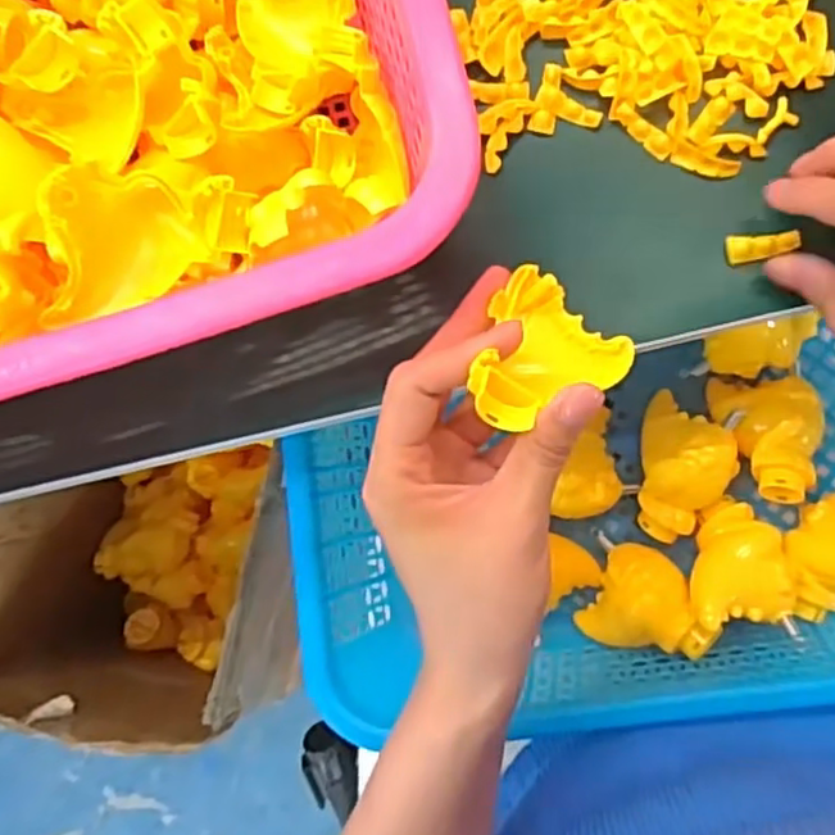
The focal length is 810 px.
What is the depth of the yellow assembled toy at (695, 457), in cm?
43.7
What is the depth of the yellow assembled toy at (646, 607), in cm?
43.0
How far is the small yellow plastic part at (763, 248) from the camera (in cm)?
34.2
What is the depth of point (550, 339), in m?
0.277
